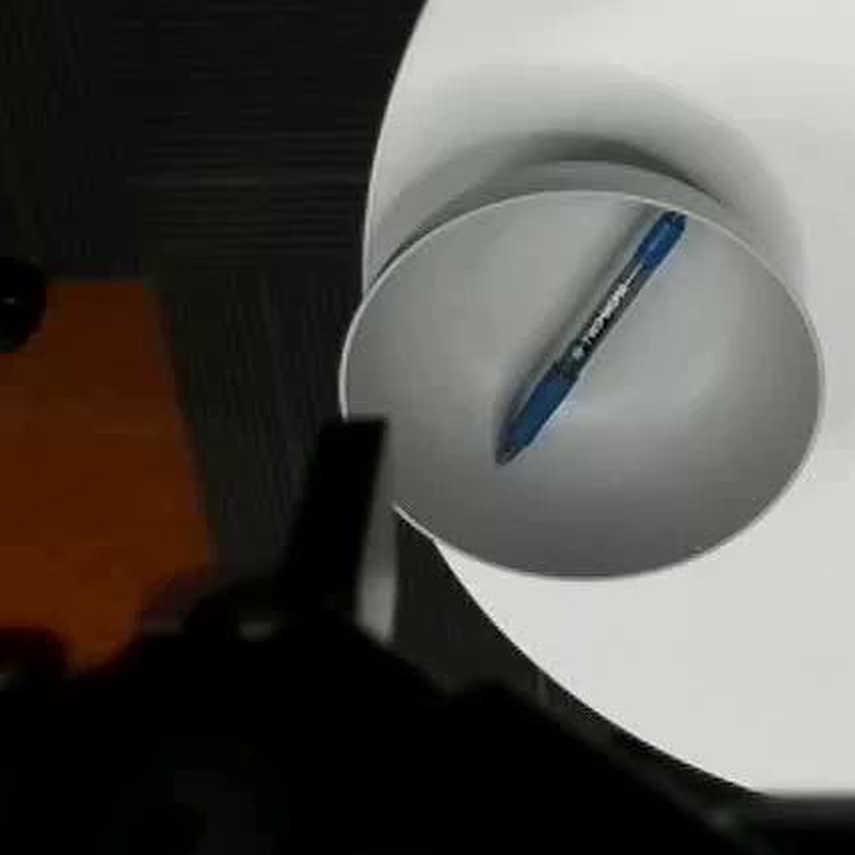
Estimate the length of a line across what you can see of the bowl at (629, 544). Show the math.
True span ≈ 15.4 cm
Edges: (494, 201), (678, 562)
Span in pixels = √((678 − 494)² + (562 − 201)²) = 405 px
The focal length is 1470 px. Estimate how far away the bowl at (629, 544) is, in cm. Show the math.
Distance from the camera = focal length × true span ÷ span in pixels = 1470 × 15.4 ÷ 405 = 55.9 cm
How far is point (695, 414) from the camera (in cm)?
58.1
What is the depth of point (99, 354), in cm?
148.3
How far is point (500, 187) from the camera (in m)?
0.49
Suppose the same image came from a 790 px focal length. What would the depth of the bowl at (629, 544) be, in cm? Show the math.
Distance from the camera = focal length × true span ÷ span in pixels = 790 × 15.4 ÷ 405 = 30.0 cm
